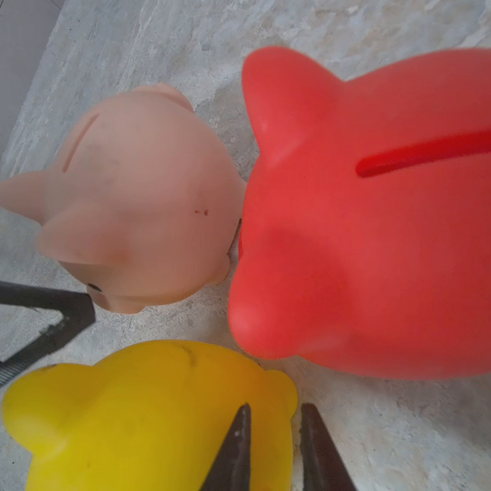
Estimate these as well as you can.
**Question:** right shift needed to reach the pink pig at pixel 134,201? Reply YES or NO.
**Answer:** NO

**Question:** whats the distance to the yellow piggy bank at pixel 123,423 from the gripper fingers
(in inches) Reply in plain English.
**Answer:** It's 2.2 inches.

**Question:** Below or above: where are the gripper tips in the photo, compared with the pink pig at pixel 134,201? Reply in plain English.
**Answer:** In the photo, the gripper tips are below the pink pig at pixel 134,201.

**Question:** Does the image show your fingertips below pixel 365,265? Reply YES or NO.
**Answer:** YES.

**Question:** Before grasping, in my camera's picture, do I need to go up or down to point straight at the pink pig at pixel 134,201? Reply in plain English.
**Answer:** The gripper should go up.

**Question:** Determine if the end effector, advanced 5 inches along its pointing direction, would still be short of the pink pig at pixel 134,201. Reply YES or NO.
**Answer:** NO

